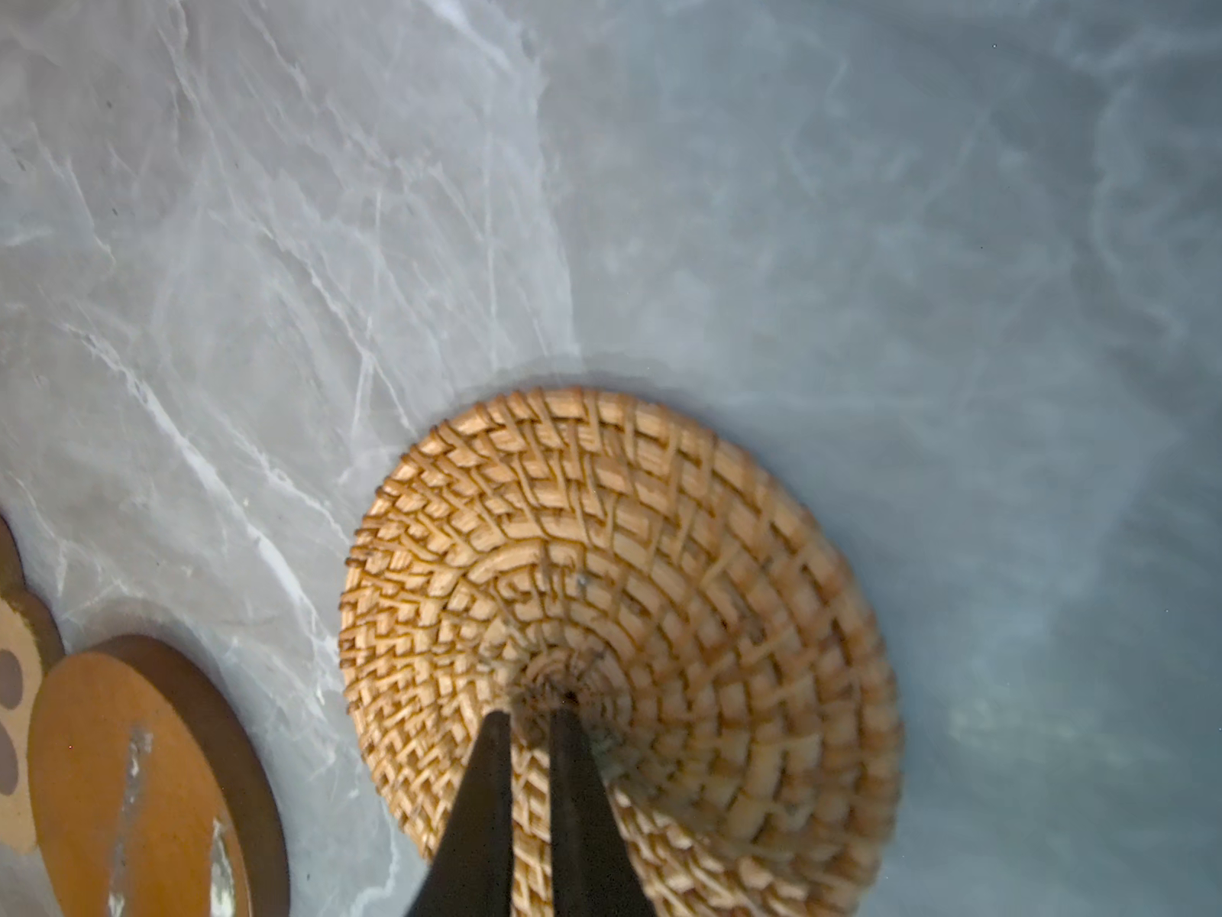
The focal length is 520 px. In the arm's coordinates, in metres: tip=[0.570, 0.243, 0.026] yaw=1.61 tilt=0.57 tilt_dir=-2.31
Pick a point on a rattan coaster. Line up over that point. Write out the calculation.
Rattan coaster: at (616, 556)
Spot straight below the gripper: (554, 709)
Error right in the picture ≈ 0.014 m
Error up in the picture ≈ 0.033 m
Picture right, in the arm's axes = (cos(yaw), sin(yaw)) = (cos(1.61), sin(1.61)) = (-0.039, 0.999)
Picture up, in the arm's axes = (-sin(yaw), cos(yaw)) = (-0.999, -0.039)
Move = error right × picture right + error up × picture up = 0.014 × (-0.039, 0.999) + 0.033 × (-0.999, -0.039) = (-0.034, 0.013) m
New position = tip + move = (0.570, 0.243) + (-0.034, 0.013) = (0.536, 0.256) m
Distance to move = √((-0.034)² + 0.013²) = 0.036 m
Lined up before the move (within 0.02 m)? 0.036 ≥ 0.02, so no
